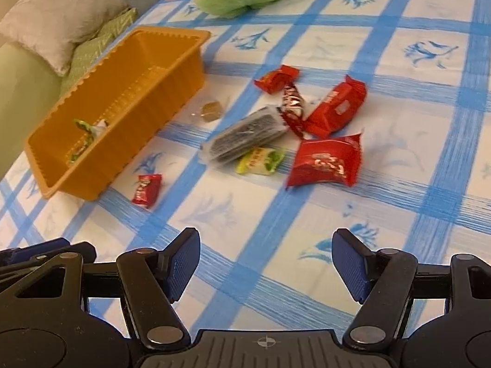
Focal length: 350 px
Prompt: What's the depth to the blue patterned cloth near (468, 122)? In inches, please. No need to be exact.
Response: The depth is 10 in.

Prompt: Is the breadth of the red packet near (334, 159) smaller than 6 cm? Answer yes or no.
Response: Yes.

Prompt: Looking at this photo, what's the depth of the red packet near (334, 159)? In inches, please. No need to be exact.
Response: Depth: 10 in.

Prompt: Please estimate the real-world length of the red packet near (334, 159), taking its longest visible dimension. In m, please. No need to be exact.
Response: Estimated 0.05 m.

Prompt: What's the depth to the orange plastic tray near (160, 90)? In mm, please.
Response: It's 382 mm away.

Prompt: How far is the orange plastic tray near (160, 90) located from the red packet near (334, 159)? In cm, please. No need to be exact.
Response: That's roughly 23 cm.

